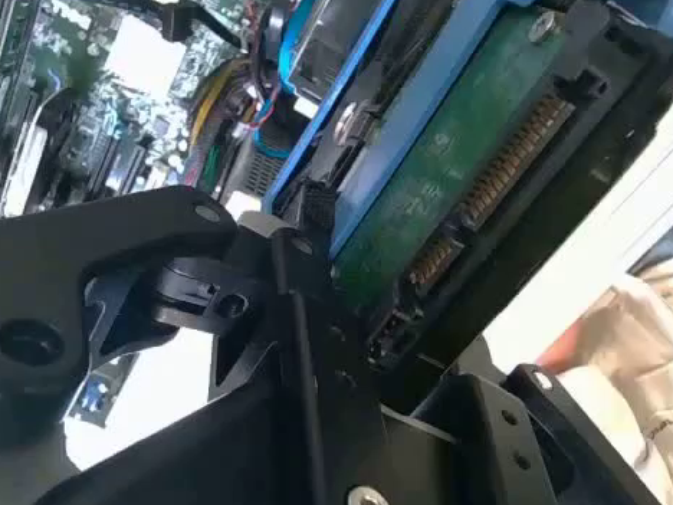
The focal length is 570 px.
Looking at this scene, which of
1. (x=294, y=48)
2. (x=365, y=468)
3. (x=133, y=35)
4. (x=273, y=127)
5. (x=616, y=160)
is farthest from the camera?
(x=133, y=35)

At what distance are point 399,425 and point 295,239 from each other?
43 mm

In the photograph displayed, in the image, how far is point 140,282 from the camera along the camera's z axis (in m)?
0.101

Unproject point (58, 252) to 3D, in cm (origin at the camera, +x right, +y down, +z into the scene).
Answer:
(-3.8, 0.0, 7.8)

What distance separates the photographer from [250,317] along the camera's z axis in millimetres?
110

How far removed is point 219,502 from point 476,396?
0.048 meters

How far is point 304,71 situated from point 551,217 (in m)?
0.218

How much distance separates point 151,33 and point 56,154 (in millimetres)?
116

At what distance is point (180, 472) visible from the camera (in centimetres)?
6.4

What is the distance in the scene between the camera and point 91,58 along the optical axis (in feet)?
1.305

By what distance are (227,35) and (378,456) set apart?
0.964 feet

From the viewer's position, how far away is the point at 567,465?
103mm

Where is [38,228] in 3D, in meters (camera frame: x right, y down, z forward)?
(-0.042, -0.003, 0.079)

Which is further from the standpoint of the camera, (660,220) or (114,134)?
(660,220)

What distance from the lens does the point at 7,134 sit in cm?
41.5

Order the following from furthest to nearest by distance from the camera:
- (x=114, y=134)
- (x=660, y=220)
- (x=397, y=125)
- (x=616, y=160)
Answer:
(x=660, y=220) > (x=114, y=134) > (x=397, y=125) > (x=616, y=160)

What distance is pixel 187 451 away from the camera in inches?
2.62

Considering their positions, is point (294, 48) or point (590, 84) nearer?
point (590, 84)

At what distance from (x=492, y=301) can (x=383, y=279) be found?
0.075 feet

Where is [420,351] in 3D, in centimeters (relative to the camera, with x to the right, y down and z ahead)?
(1.6, 1.9, 10.9)

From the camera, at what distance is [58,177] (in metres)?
0.441

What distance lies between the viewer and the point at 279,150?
0.358 meters
